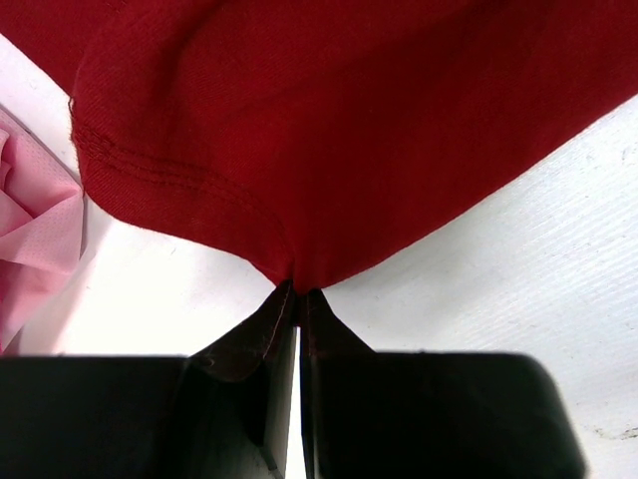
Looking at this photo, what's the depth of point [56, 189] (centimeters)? 14.6
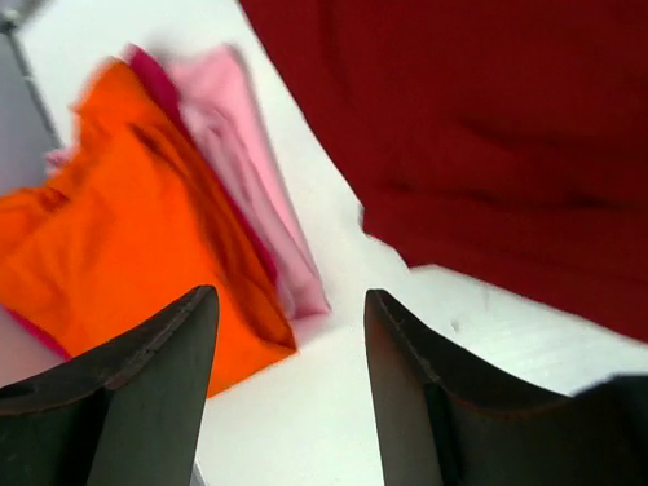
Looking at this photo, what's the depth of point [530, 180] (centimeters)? 28.1
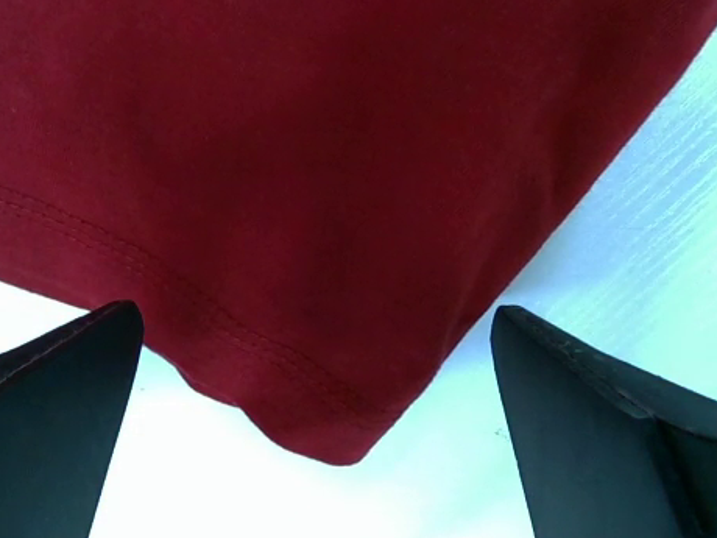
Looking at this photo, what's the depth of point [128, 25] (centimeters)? 12.3
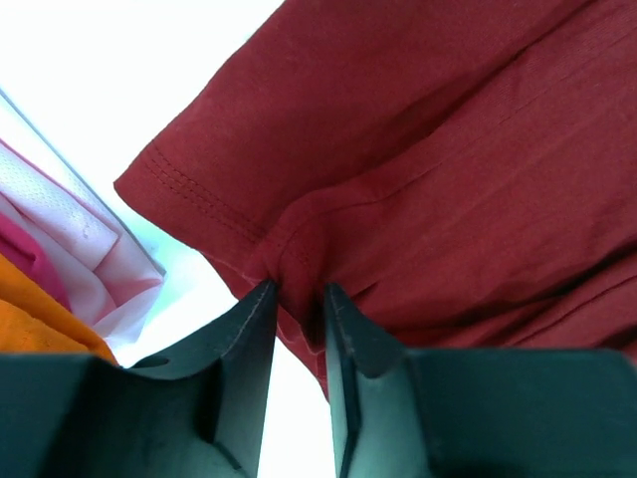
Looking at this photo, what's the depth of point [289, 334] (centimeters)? 16.3
